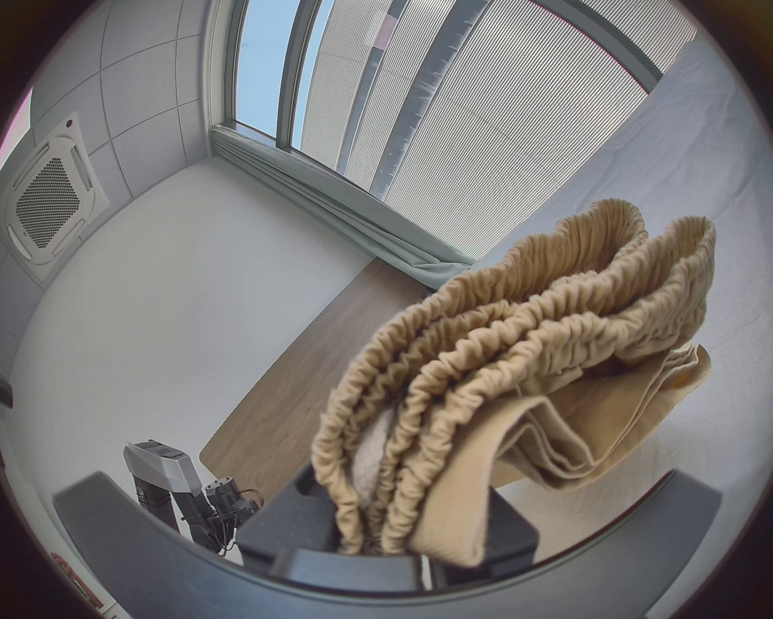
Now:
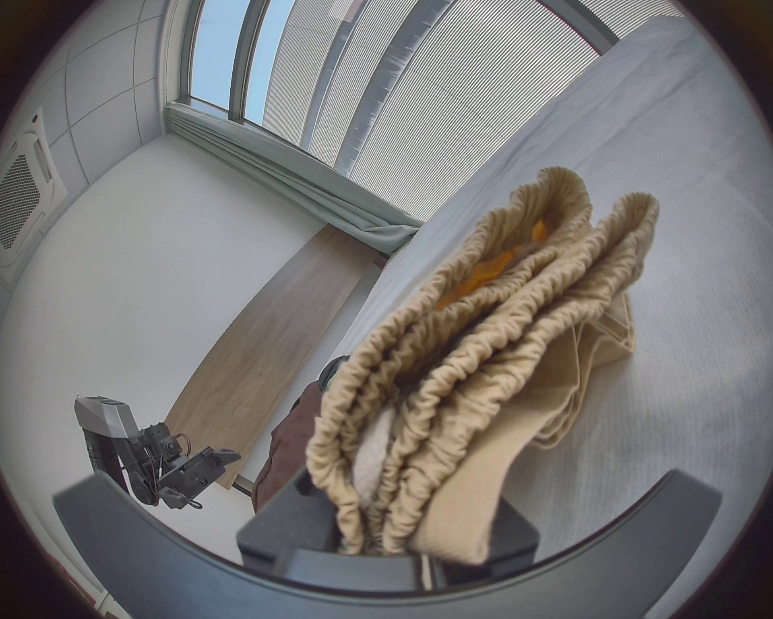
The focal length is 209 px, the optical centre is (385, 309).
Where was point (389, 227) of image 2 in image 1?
[441, 264]
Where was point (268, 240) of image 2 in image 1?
[318, 272]
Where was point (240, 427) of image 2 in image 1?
[285, 459]
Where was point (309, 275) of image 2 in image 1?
[359, 309]
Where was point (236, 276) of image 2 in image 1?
[286, 307]
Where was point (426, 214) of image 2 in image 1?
[478, 252]
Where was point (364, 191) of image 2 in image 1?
[417, 227]
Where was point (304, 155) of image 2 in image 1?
[352, 187]
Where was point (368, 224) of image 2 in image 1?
[419, 260]
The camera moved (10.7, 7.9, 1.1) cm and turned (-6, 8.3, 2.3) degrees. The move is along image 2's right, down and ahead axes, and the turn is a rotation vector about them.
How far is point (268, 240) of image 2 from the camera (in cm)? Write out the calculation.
Match in image 1: (318, 272)
Lens distortion: too large to triangulate
Estimated depth: about 108.2 cm
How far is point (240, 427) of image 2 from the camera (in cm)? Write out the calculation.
Match in image 1: (285, 459)
Lens distortion: too large to triangulate
Estimated depth: about 68.3 cm
